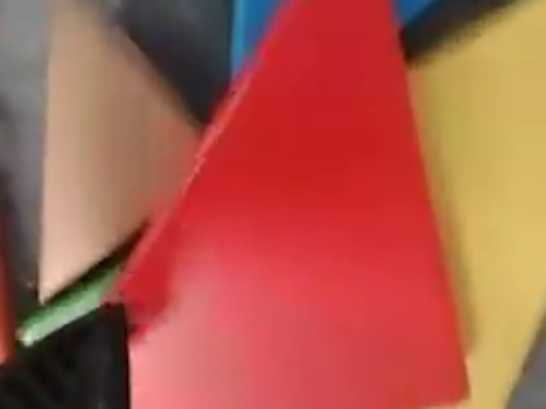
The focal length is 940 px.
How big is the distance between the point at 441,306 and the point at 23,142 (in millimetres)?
63

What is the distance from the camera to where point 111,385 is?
0.118 meters

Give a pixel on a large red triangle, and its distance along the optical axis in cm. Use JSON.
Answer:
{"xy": [299, 231], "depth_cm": 12.5}

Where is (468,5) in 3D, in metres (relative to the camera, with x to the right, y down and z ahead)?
(0.025, -0.026, 0.126)

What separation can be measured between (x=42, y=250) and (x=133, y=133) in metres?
0.024

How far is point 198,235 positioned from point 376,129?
0.027 metres

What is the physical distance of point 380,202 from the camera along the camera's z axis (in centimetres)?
12.4

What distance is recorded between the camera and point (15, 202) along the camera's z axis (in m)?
0.138

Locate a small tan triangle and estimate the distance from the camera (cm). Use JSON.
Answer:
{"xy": [100, 121], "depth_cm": 12.8}

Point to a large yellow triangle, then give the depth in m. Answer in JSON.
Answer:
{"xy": [536, 148], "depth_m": 0.126}

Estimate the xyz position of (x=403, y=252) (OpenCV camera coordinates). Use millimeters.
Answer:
(17, 6, 127)

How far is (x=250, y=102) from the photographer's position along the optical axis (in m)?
0.118

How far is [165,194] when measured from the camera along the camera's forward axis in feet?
0.426

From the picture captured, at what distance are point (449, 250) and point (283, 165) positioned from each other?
28 millimetres

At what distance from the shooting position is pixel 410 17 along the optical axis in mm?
121

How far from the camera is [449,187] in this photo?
12.9cm

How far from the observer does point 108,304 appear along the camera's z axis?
130 millimetres
